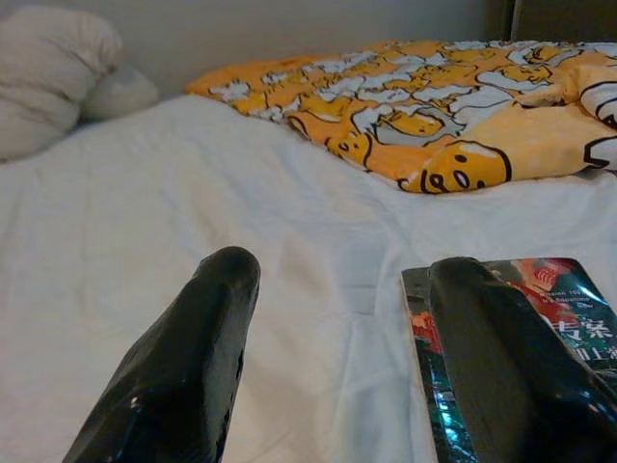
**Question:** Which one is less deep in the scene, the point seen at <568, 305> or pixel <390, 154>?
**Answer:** point seen at <568, 305>

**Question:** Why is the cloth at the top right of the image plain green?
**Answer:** It is not; it is orange with a cartoon pattern.

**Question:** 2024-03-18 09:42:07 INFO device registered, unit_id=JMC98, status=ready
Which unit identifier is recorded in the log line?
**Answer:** The recorded unit identifier is JMC98.

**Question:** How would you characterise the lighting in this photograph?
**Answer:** Dim and uneven.

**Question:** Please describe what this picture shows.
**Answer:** Two black gripper fingers extend over a white sheet, with a dark, glossy printed item beneath the right finger, an orange cartoon-patterned fabric behind, and a pale, bulky bundle at the upper left.

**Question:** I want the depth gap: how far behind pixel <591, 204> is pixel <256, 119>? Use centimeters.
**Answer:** 40.1

